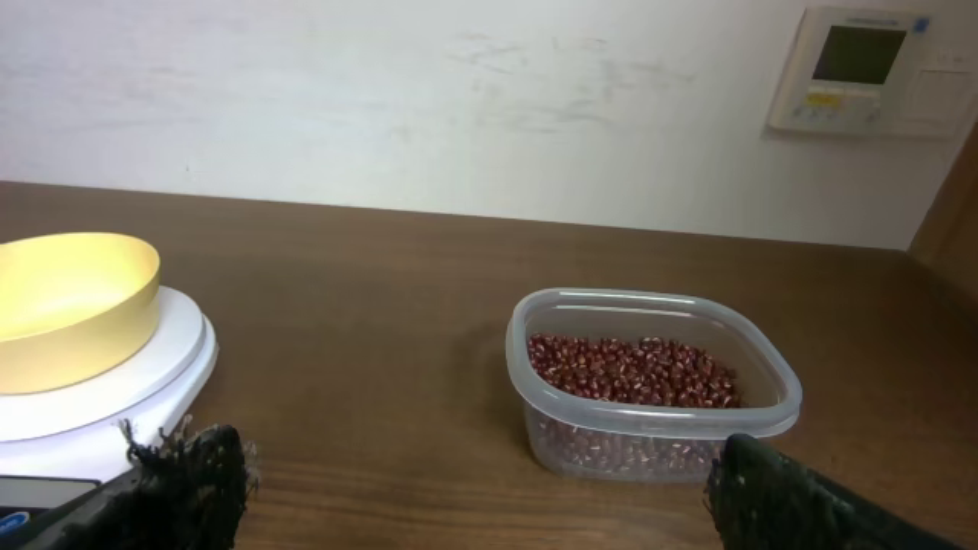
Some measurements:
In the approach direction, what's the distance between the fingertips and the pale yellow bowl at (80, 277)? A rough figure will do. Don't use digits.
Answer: twenty-three centimetres
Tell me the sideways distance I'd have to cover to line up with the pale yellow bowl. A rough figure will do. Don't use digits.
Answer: twenty-eight centimetres left
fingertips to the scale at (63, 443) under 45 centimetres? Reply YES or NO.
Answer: YES
